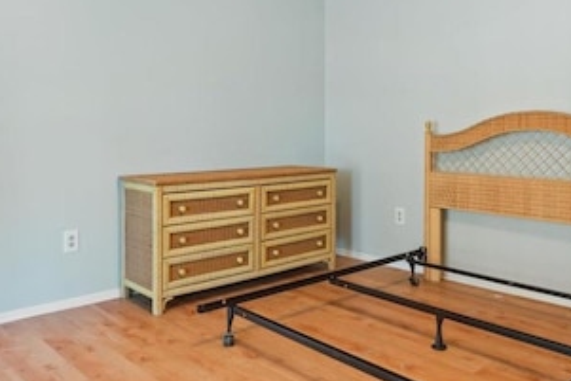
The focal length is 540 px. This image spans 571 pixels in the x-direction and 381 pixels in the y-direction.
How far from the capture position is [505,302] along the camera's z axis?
10.2 feet

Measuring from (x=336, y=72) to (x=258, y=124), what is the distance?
0.80 meters

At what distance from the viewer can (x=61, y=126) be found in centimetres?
307

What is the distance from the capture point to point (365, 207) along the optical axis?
411 cm

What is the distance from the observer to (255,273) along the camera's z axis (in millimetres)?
3449

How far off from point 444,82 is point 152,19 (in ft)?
6.33

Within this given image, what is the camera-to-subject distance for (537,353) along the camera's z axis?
2.44 meters

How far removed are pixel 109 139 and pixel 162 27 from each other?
2.57 ft

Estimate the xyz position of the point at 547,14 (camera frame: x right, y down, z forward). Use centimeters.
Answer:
(151, -102, 293)

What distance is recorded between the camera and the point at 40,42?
2.95 m

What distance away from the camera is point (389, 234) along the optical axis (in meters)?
3.96

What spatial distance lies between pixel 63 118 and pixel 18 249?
733mm

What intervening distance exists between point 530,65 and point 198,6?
215 centimetres

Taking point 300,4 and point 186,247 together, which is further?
point 300,4

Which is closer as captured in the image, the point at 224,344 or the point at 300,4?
the point at 224,344

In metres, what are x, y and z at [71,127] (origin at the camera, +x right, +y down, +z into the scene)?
(-1.20, -0.37, 3.11)

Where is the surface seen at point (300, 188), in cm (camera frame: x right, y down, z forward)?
(11, -3, 359)

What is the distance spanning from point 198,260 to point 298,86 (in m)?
1.69

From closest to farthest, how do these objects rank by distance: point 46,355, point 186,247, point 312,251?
point 46,355 → point 186,247 → point 312,251

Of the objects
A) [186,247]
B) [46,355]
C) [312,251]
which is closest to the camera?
[46,355]

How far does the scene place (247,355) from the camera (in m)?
2.50

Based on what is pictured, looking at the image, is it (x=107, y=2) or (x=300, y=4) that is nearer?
(x=107, y=2)

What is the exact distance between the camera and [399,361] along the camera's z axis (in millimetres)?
2383
